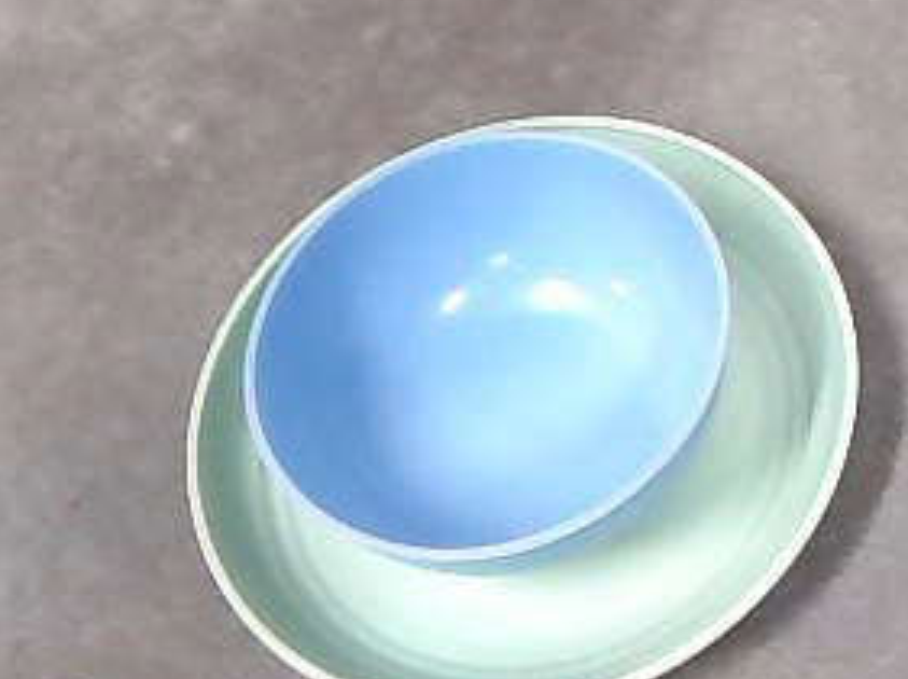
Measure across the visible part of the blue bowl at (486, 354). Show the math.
Real size ~ 13.1 cm
Edge pixels: (370, 542), (609, 150)
Apparent size = sqrt((609 - 370)**2 + (542 - 150)**2) = 459 px
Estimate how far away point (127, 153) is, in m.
0.531
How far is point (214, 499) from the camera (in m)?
0.428
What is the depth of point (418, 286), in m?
0.453
